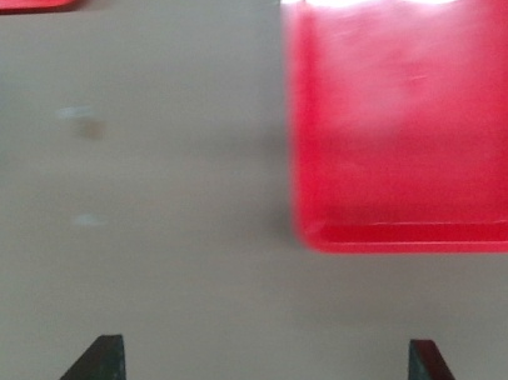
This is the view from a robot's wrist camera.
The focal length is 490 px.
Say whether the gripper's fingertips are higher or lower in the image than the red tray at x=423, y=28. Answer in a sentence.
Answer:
In the image, the gripper's fingertips appear lower than the red tray at x=423, y=28.
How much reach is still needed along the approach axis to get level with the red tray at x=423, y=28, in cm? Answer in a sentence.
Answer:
Looking down the gripper's axis, the fingertips are behind the red tray at x=423, y=28 by 35.7 cm.
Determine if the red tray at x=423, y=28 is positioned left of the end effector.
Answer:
no
